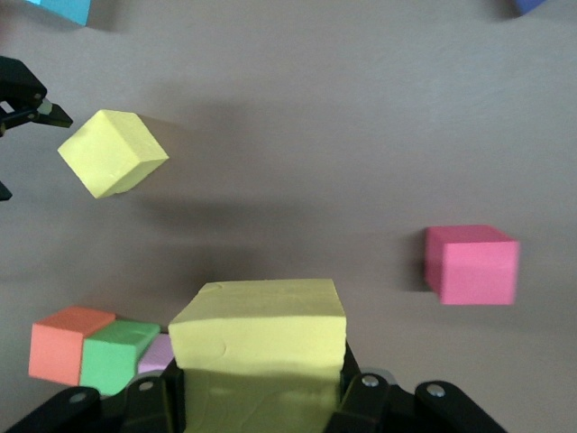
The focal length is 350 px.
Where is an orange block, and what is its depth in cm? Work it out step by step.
Position in the image: (68, 344)
Edge pixels: (62, 382), (77, 307)
Size in pixels = √((77 − 62)² + (382 − 307)²) = 76 px
Physical size ≈ 8.4 cm
Depth = focal length × physical size / size in pixels = 350 × 8.4 / 76 = 38.7 cm
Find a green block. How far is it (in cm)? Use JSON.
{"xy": [123, 356], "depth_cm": 36.9}
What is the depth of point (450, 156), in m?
0.343
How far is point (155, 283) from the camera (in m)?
0.414
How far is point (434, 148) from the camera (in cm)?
34.3
